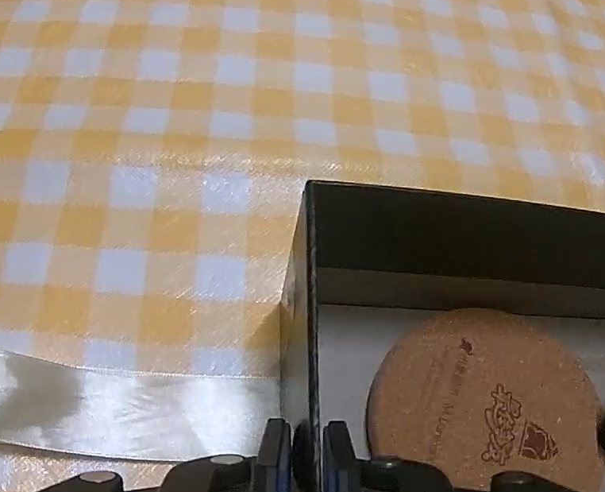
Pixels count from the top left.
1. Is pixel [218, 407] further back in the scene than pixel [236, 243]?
No.
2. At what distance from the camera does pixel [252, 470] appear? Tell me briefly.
I'd say 10.6 cm.
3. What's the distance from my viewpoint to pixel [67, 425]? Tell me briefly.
18.4 cm, roughly.
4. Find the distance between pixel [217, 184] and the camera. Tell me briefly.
Pixel [217, 184] sits about 25.3 cm away.
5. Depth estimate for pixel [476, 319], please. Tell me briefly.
Somewhere near 22.1 cm.
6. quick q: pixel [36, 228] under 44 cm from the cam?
Yes.
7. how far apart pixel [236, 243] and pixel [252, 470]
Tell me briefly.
About 14.0 cm, straight-line.
